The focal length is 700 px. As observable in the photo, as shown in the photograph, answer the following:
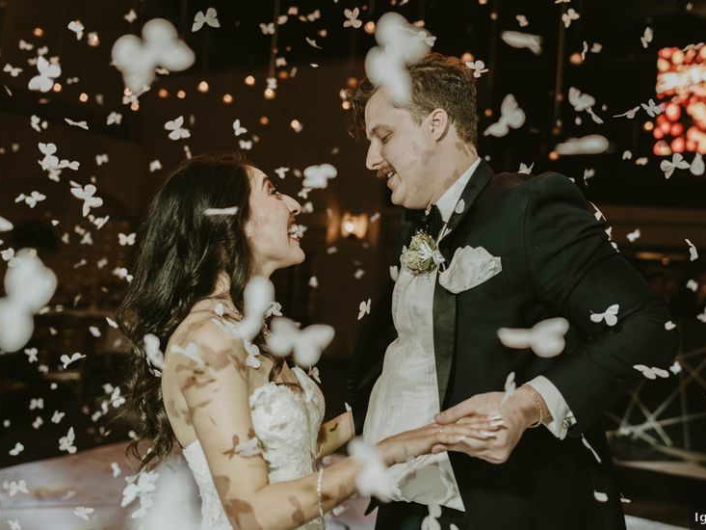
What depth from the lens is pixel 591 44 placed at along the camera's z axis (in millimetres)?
6163

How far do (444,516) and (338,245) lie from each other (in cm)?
990

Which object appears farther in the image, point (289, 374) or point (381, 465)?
point (289, 374)

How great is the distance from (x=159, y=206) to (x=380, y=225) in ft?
29.7

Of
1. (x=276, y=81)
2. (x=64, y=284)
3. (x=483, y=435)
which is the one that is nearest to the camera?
(x=483, y=435)

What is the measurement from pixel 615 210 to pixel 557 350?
23.1ft

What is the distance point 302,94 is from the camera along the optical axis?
1094 cm

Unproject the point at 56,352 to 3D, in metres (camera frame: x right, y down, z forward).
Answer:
(-3.29, 0.97, 7.70)

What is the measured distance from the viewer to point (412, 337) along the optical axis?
6.13 feet

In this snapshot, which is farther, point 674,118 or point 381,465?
point 674,118

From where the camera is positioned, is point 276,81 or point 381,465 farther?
point 276,81

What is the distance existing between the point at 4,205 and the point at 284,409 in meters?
7.31

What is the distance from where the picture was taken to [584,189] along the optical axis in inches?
300

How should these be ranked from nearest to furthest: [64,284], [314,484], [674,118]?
1. [314,484]
2. [674,118]
3. [64,284]

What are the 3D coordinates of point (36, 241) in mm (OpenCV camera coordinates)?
(-3689, -275, 8071)

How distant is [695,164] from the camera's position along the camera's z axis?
7.93ft

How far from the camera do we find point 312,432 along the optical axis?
2043 millimetres

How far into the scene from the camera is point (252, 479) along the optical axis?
164cm

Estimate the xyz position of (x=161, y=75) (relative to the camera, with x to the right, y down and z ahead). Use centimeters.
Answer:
(-273, -269, 990)

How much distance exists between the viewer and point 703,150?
719 cm

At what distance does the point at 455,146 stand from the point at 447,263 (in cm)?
38

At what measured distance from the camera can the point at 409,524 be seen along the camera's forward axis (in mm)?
1824

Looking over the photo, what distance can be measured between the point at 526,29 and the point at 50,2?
196 inches
